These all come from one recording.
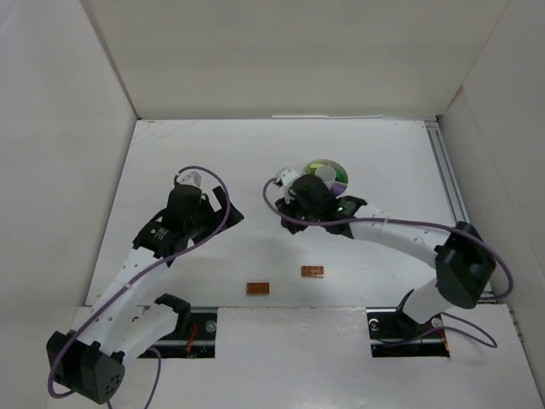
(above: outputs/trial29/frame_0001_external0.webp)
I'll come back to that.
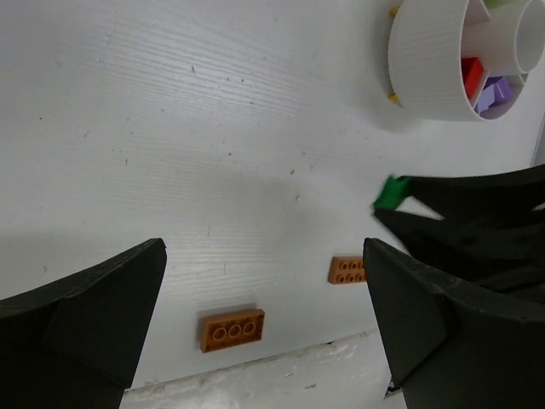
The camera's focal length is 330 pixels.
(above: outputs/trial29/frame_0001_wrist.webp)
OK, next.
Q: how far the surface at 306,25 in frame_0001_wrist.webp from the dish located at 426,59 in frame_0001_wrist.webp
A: 116 mm
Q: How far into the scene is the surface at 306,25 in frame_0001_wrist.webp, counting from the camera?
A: 305 mm
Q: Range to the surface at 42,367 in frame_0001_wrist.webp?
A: 74 mm
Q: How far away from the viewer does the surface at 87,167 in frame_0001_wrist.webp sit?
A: 235 mm
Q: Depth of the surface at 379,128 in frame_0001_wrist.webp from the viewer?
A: 388 mm
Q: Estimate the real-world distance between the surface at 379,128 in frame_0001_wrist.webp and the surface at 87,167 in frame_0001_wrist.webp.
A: 305 mm
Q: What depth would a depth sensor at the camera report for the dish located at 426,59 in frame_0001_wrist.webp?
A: 309 mm
